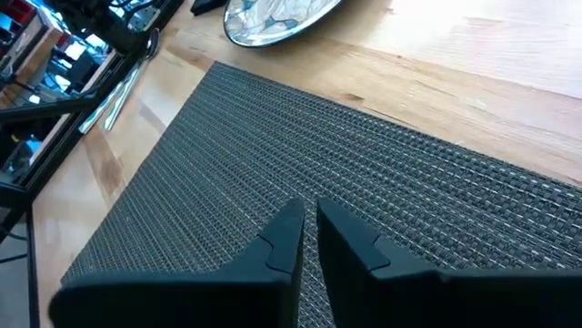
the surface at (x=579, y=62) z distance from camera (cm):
18
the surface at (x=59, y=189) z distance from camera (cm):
52
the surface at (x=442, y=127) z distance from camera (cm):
20
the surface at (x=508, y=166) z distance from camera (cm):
17
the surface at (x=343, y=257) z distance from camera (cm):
7
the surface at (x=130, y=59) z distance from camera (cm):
56
